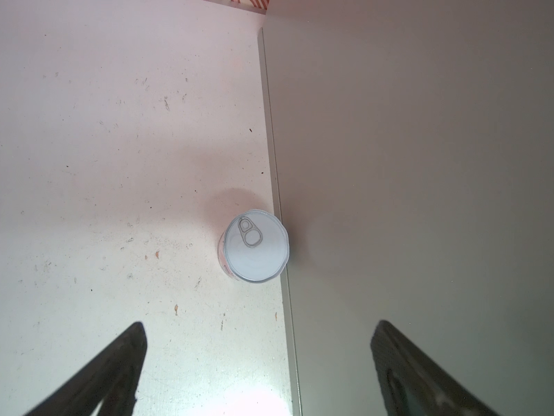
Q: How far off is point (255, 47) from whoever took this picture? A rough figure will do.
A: around 16 in
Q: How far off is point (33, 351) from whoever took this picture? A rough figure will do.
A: around 8 in
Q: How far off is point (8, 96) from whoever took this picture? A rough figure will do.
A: around 10 in
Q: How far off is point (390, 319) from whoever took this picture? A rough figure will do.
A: around 7 in
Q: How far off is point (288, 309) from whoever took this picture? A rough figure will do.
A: around 12 in
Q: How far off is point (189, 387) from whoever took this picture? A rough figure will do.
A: around 10 in
